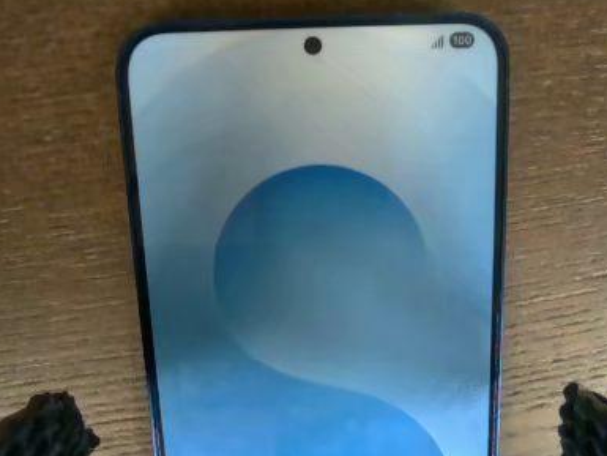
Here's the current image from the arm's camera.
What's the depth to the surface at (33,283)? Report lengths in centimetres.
Approximately 11.6 cm.
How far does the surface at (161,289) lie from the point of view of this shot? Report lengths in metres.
Approximately 0.107 m.
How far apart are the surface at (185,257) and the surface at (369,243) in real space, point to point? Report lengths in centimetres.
Approximately 3.8 cm.
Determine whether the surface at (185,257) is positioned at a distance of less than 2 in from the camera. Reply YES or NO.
NO.
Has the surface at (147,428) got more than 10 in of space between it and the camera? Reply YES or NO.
NO.
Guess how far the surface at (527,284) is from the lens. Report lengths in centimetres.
Approximately 11.5 cm.
